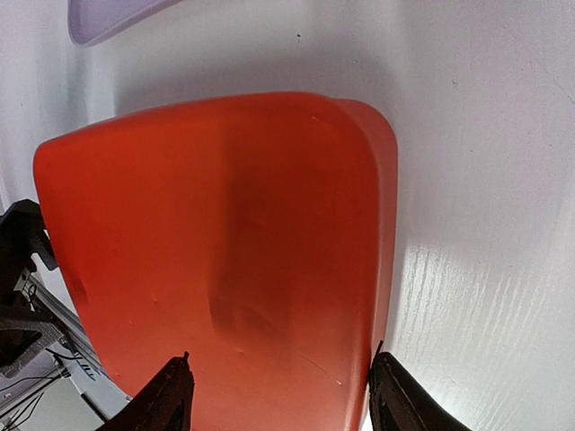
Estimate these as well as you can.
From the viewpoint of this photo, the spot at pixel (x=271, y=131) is 76 millimetres away.
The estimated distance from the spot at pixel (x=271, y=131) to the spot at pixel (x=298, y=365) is 77 millimetres.
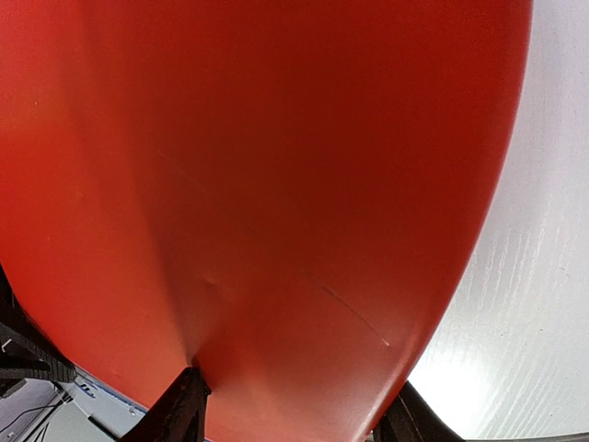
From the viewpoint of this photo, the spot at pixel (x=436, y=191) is 72 millimetres away.
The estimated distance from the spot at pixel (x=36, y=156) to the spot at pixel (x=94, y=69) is 43 millimetres.
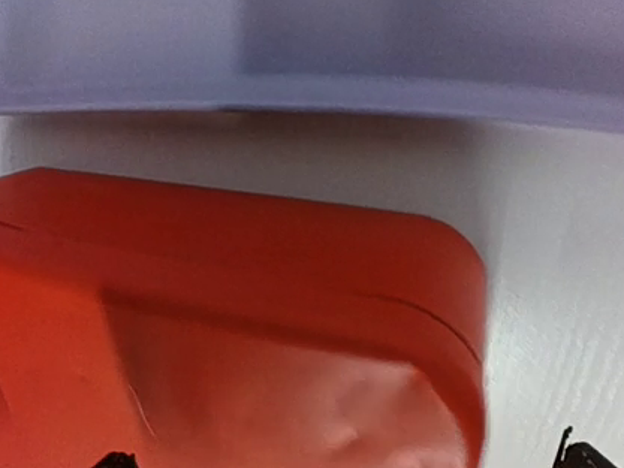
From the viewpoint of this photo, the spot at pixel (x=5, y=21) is 165 millimetres away.
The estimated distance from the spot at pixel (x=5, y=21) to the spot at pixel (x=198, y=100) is 101 millimetres.
